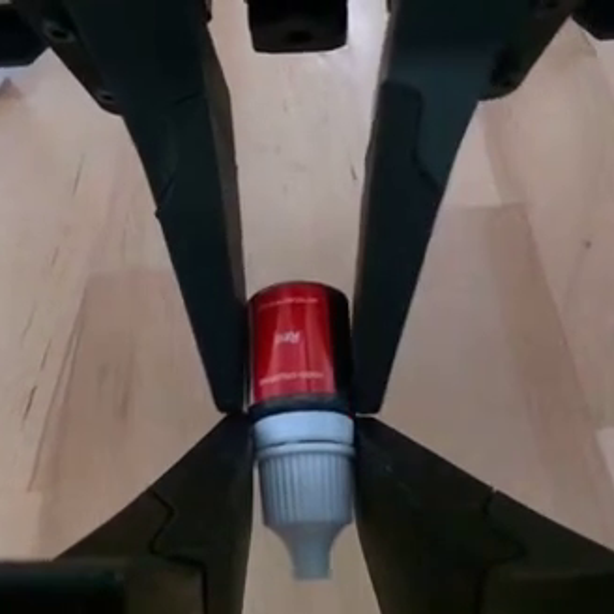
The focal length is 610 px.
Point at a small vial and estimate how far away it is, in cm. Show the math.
Position in the image: (304, 429)
Edge pixels: (295, 283), (308, 578)
Span in pixels = √((308 − 295)² + (578 − 283)²) = 295 px
Physical span ≈ 4.8 cm
Depth = focal length × physical span ÷ span in pixels = 610 × 4.8 ÷ 295 = 9.9 cm
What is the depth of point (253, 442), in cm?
10.0
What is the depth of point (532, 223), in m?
0.19
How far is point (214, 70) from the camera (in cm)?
10.2
